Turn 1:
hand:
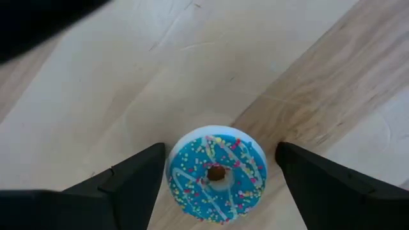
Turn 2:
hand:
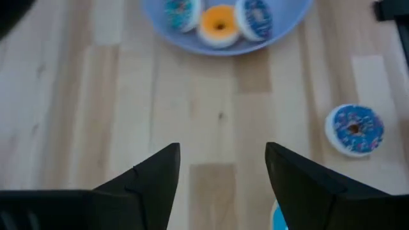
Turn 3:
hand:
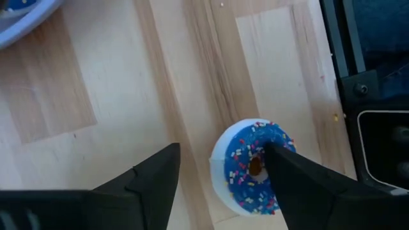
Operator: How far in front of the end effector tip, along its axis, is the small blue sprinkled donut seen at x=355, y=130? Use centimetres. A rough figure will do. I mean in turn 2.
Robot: 8
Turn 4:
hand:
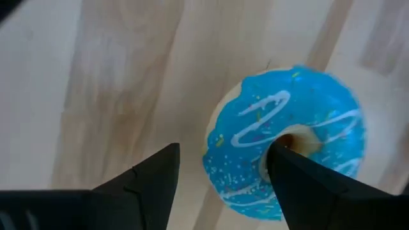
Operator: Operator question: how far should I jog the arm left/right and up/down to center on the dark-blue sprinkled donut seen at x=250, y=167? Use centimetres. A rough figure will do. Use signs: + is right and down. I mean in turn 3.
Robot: (1, 0)
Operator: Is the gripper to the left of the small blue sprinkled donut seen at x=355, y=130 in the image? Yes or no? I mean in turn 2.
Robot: Yes
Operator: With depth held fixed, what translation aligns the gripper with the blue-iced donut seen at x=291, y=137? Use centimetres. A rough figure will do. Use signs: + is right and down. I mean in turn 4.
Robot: (3, -1)
